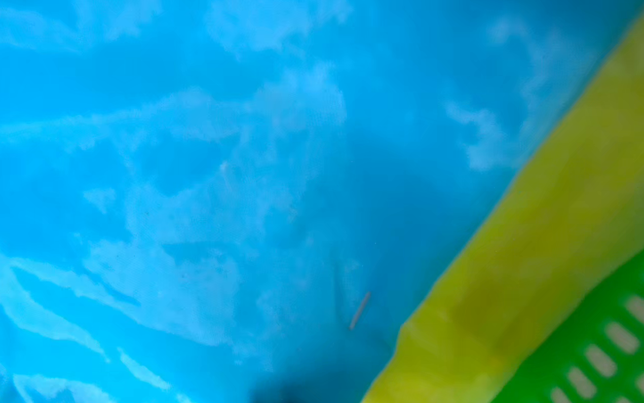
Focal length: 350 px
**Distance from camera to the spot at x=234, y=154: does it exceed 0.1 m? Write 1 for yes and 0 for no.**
0

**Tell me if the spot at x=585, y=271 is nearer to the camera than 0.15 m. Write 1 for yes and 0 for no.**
1

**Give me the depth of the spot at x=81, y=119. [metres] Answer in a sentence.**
The spot at x=81, y=119 appears at a camera distance of 0.070 m.

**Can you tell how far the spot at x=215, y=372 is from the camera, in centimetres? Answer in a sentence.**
The z-distance from the camera to the spot at x=215, y=372 is 9.4 cm.

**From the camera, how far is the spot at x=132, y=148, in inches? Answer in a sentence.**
The camera sees the spot at x=132, y=148 at a depth of 2.8 in.

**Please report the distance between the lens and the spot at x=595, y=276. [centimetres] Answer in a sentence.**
In camera coordinates, the spot at x=595, y=276 has a depth of 9.6 cm.

